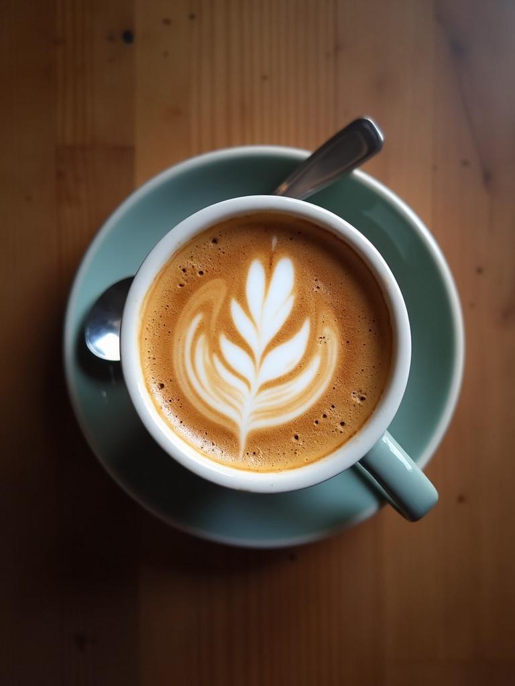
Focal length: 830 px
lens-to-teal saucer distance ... 29.7 cm
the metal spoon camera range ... 28.8 cm
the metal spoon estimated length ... 12.3 cm
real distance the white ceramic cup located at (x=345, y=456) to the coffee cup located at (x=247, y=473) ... 3.3 cm
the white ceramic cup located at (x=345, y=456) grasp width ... 9.0 cm
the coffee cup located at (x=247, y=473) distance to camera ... 27.2 cm
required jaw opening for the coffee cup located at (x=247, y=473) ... 9.2 cm
